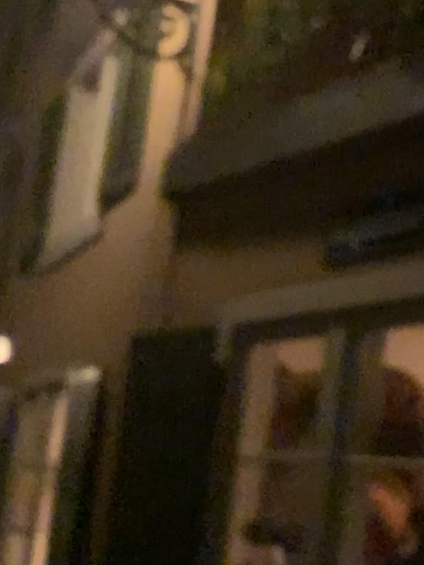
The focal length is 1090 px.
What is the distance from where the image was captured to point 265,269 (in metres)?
4.32

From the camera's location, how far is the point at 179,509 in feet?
14.5

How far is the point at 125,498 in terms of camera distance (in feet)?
15.6

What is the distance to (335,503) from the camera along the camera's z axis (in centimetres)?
368

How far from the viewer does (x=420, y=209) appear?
3563 mm

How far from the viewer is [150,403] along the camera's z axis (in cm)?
472

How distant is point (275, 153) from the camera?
13.8ft

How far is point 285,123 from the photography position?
4153 millimetres

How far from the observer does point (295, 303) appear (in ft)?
13.4
